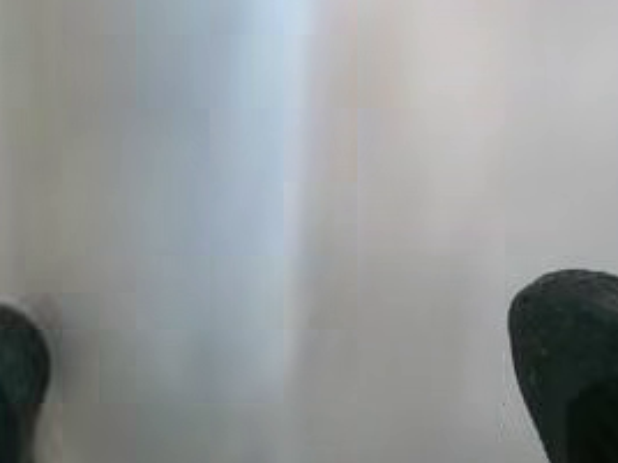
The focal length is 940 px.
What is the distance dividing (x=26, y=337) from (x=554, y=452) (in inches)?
1.99

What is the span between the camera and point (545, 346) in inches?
3.71

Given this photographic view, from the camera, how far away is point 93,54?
8.9 centimetres

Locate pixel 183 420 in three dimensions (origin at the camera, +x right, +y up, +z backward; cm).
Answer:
(-1.4, -2.1, -10.2)

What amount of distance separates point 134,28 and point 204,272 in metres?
0.027

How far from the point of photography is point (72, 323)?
3.80 inches

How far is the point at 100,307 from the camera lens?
3.79 inches

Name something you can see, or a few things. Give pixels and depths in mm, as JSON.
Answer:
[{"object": "leg", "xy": [153, 222], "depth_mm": 95}]

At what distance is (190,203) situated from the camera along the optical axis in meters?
0.095

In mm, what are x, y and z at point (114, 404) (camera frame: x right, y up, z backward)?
(-21, -18, -100)

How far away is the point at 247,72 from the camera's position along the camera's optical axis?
0.092 metres

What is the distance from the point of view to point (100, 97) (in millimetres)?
90

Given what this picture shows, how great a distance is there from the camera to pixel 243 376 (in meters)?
0.105
